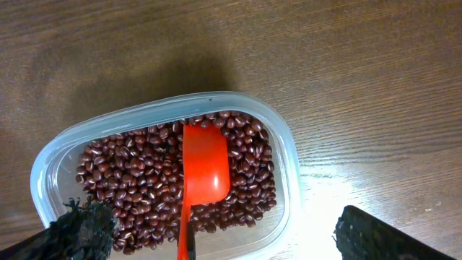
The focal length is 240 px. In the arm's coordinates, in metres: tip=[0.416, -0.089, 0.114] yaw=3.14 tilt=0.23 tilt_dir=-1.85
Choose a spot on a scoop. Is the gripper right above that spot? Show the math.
Scoop: pixel (206, 168)
Spot straight below the gripper: (223, 166)
Gap right in the picture ≈ -0.011 m
Gap up in the picture ≈ 0.000 m
Picture right, in the arm's axes = (cos(yaw), sin(yaw)) = (cos(3.14), sin(3.14)) = (-1.000, 0.002)
Picture up, in the arm's axes = (-sin(yaw), cos(yaw)) = (-0.002, -1.000)
Move = gap right × picture right + gap up × picture up = -0.011 × (-1.000, 0.002) + 0.000 × (-0.002, -1.000) = (0.011, 0.000) m
New position = tip + move = (0.416, -0.089) + (0.011, 0.000) = (0.427, -0.089) m
Distance to move = √(0.011² + 0.000²) = 0.011 m
Lined up (within 0.02 m)? 0.011 < 0.02, so yes
